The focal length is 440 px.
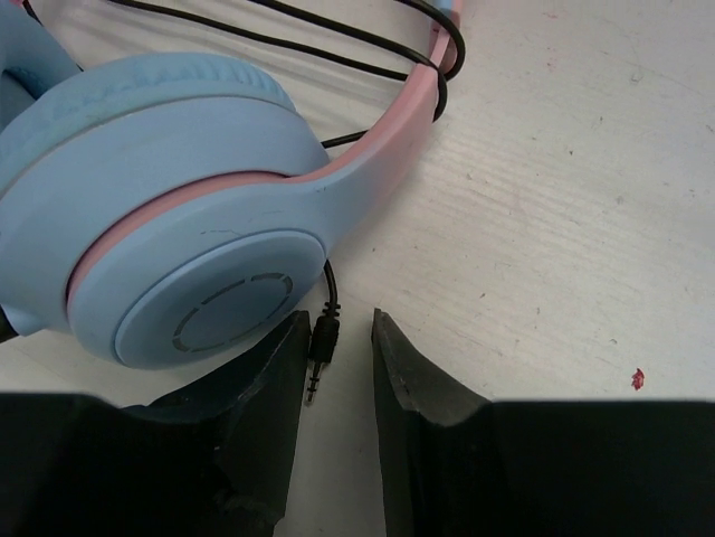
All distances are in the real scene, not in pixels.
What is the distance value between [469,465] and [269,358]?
0.065 metres

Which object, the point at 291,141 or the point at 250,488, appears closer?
the point at 250,488

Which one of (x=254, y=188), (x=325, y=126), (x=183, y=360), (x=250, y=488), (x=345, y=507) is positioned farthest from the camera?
(x=325, y=126)

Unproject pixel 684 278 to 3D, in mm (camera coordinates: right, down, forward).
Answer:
(111, 1, 147)

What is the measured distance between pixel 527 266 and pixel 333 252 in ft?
0.224

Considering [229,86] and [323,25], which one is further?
[323,25]

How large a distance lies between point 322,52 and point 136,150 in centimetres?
11.1

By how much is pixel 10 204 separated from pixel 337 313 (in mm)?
95

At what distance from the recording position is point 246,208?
3.61 inches

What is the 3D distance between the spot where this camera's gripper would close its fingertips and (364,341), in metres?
0.011

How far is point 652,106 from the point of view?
0.159m

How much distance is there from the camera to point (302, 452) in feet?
0.479

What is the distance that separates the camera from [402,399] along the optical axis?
0.254 feet

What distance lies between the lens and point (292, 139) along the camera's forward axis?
0.103m

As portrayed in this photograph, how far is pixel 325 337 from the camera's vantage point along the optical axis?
0.146 meters

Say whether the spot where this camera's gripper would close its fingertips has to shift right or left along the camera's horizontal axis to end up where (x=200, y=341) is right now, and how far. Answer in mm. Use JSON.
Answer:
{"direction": "left", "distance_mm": 35}

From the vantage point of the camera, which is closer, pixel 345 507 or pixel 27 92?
pixel 27 92

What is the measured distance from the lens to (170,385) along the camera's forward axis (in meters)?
0.154

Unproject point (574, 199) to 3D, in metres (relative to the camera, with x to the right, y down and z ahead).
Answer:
(0.077, -0.027, 0.155)

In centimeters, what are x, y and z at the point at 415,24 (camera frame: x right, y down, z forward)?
(2.3, -10.0, 17.3)

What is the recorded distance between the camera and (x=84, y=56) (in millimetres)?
183

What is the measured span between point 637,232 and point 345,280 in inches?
4.06

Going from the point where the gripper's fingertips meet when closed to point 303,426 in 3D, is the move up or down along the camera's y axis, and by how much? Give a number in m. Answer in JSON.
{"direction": "down", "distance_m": 0.035}

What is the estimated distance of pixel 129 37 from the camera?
0.600 feet

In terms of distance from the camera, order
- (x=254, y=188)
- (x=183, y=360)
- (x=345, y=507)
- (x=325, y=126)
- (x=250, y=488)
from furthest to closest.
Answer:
1. (x=325, y=126)
2. (x=345, y=507)
3. (x=183, y=360)
4. (x=254, y=188)
5. (x=250, y=488)

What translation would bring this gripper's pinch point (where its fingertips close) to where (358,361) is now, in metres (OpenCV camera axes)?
(0.006, 0.013, 0.001)

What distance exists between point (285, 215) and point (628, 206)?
0.125 metres
